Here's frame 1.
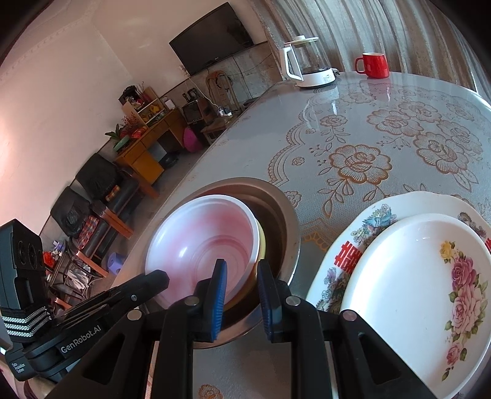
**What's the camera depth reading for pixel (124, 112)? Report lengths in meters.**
About 2.20 meters

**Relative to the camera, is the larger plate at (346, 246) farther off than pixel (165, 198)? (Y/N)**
N

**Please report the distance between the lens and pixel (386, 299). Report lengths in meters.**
About 0.10 meters

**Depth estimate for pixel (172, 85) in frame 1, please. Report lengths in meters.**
About 2.13 meters

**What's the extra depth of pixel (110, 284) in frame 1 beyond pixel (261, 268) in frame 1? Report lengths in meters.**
About 1.60 meters

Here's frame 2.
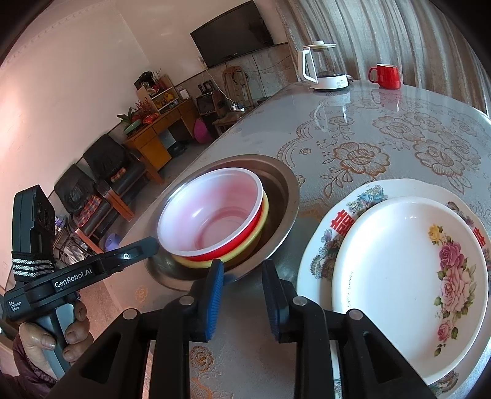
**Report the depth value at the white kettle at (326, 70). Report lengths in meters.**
About 0.42 meters

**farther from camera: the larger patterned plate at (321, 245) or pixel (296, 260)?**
Pixel (296, 260)

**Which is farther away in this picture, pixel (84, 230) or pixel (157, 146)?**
Pixel (157, 146)

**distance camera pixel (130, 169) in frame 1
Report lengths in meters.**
About 2.19 meters

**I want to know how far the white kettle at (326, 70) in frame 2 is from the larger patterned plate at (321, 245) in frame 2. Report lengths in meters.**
About 0.59 meters

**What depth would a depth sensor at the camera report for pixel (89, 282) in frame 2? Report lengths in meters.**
About 0.09 meters

